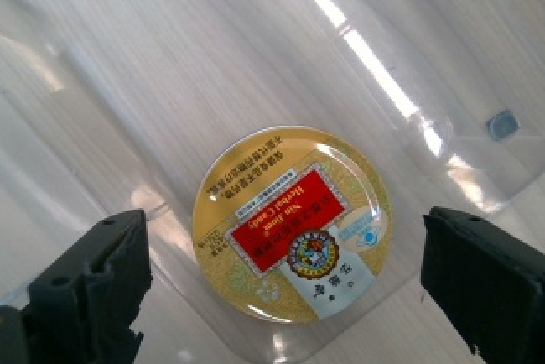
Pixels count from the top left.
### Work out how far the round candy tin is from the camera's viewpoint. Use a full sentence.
The depth at the round candy tin is 12.5cm.

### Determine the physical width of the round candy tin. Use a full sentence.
A gripper closing on the round candy tin needs an opening of about 6.8cm.

